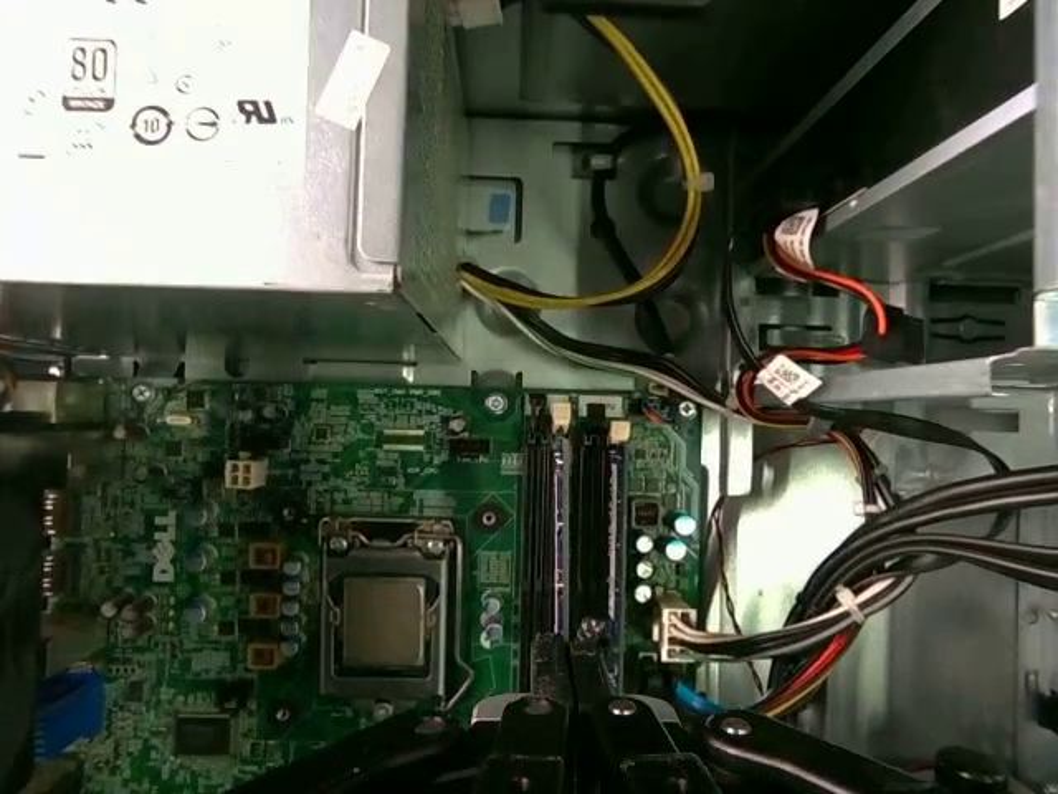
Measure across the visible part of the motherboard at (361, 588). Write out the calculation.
Real size: about 23.9 cm
Edges: (55, 588), (696, 588)
Apparent size = 696 - 55 = 641 px
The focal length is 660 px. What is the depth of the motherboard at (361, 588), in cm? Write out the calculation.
Distance from the camera = focal length * real size / apparent size = 660 * 23.9 / 641 = 24.6 cm
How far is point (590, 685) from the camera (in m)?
0.12
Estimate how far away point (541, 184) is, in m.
0.26
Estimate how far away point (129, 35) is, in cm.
10.6
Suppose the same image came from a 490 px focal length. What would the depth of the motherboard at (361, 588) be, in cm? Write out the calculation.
Distance from the camera = focal length * real size / apparent size = 490 * 23.9 / 641 = 18.3 cm
